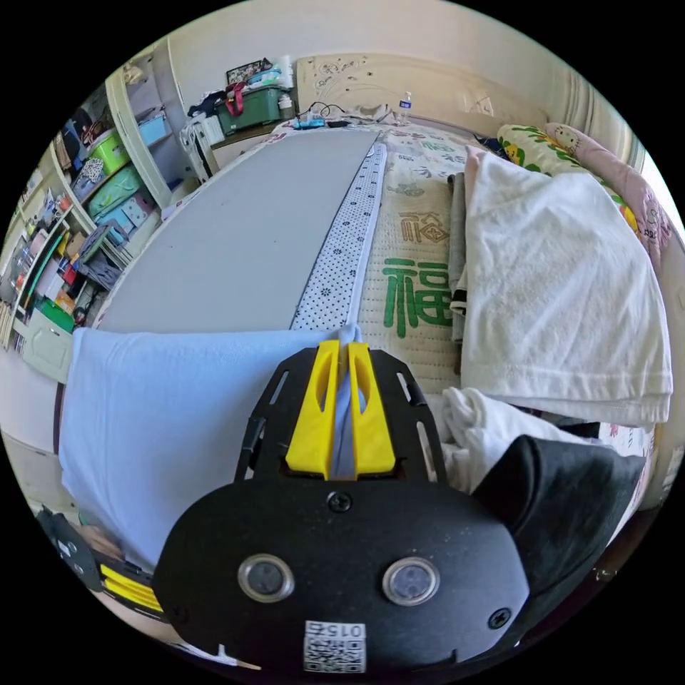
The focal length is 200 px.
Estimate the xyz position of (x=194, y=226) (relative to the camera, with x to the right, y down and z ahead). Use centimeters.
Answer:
(-38.0, -31.3, 36.8)

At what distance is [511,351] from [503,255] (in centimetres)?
11.2

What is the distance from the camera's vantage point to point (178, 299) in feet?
0.86

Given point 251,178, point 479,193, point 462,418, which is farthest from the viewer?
point 251,178

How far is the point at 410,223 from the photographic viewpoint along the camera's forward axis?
12.25 inches

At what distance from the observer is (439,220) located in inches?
12.19

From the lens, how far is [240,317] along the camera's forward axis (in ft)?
0.78

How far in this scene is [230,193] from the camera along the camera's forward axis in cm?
42.4

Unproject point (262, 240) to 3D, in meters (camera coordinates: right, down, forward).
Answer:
(-0.142, -0.190, 0.304)

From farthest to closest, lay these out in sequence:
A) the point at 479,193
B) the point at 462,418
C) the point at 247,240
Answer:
the point at 247,240 > the point at 479,193 > the point at 462,418

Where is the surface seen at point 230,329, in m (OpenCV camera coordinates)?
(-0.144, -0.027, 0.229)

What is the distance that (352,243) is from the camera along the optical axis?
0.949 ft

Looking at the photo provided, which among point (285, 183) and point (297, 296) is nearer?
point (297, 296)

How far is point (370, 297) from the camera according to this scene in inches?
9.89

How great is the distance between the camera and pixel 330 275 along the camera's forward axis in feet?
0.87

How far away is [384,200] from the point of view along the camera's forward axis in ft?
1.13

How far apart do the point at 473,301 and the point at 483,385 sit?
8.0cm

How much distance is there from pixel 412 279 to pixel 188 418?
1.102 feet

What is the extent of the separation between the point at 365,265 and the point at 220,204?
1.551ft

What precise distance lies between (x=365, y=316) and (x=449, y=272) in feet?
0.45

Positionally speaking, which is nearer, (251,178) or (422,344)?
(422,344)

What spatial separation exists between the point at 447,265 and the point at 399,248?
79 millimetres

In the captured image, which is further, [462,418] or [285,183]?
[285,183]
